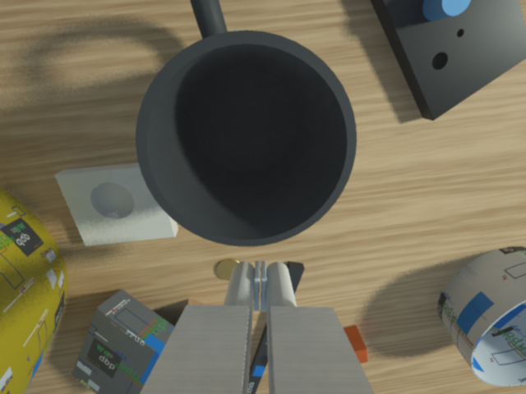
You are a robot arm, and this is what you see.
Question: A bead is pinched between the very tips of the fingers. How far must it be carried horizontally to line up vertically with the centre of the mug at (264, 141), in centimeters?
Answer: 6.7 cm.

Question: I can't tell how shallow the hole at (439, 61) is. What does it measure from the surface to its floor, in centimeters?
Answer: 0.5 cm.

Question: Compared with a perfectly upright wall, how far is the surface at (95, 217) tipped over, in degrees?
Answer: 89 degrees.

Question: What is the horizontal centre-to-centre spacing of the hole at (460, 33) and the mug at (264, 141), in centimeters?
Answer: 13.6 cm.

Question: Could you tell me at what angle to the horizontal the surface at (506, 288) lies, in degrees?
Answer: 85 degrees.

